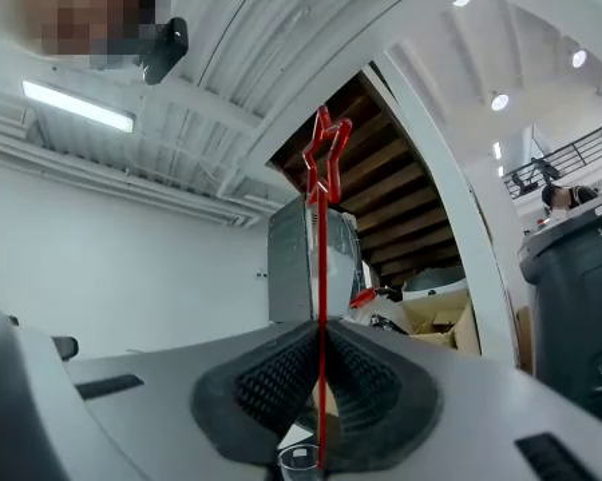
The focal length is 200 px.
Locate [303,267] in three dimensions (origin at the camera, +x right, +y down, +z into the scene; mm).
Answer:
(11, 170, 1250)

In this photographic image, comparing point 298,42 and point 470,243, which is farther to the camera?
point 298,42

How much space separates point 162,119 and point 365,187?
2.208 metres

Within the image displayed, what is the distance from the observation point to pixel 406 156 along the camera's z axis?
1.528 metres

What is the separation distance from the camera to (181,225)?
2663mm

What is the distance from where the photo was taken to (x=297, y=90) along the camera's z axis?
1250mm

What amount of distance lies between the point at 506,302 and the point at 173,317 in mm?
2944

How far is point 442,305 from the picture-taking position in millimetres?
777

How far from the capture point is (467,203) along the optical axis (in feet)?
1.742

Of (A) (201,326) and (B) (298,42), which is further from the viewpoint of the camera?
(A) (201,326)

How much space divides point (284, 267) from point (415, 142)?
1414 millimetres

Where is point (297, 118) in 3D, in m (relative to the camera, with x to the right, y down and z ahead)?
(-0.046, -0.996, 1.481)

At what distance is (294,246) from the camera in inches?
53.18

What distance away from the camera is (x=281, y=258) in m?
1.452

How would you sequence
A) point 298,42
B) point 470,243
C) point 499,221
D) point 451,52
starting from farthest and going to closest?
point 451,52
point 499,221
point 298,42
point 470,243

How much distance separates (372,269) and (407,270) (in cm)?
50.1

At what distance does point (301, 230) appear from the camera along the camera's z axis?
4.339 feet

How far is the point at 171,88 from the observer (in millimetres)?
1232

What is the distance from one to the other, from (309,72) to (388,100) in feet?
2.201

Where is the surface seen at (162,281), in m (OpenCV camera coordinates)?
(-1.732, 0.529, 2.312)

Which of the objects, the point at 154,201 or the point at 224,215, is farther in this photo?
the point at 224,215

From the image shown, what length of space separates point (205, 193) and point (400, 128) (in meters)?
2.658

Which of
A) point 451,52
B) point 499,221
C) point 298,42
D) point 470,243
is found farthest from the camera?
point 451,52
